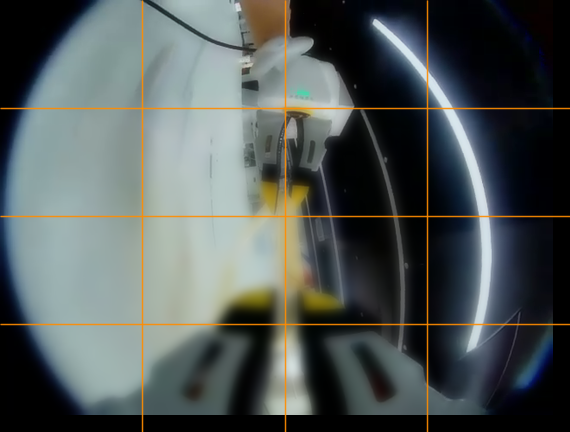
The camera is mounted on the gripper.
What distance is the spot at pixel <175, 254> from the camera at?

About 21.2 cm.

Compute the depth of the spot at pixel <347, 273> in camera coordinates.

About 478.2 cm.

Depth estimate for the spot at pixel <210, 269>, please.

About 32.7 cm.

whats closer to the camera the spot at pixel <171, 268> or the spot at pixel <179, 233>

The spot at pixel <171, 268>.

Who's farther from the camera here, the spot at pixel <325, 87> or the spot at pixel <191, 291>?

The spot at pixel <191, 291>.

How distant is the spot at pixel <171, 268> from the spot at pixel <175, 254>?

About 2.4 cm.

